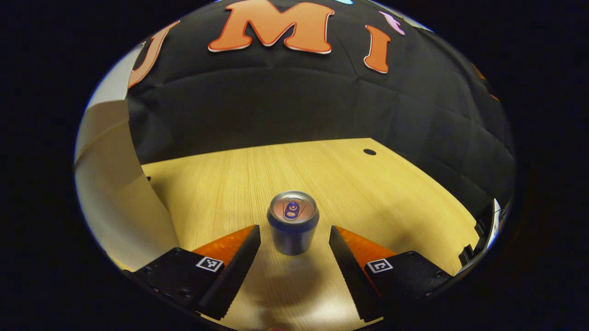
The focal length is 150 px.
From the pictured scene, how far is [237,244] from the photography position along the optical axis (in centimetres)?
10.2

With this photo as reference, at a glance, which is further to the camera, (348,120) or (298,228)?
(348,120)

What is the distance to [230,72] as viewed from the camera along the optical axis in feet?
0.959

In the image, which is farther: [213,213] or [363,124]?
[363,124]

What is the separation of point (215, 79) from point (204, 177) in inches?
12.55

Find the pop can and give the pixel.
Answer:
[293,223]

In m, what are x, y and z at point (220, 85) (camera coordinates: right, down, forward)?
(-0.201, -0.252, 0.309)

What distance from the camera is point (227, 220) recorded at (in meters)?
0.260

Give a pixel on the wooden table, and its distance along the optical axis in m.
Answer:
(377, 198), 0.321 m

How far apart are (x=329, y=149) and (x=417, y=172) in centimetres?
37.4

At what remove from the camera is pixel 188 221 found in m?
0.241

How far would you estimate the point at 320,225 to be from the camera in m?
0.262

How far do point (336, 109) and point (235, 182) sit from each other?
1.398 ft

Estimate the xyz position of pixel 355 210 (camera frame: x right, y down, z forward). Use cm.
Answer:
(13.7, 11.0, 29.3)

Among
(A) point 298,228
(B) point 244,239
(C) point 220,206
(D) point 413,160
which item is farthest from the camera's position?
(D) point 413,160

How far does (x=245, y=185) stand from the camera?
35.5cm

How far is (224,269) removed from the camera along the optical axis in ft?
0.217

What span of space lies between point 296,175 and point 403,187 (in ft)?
1.086

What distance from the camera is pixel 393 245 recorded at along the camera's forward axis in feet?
0.669
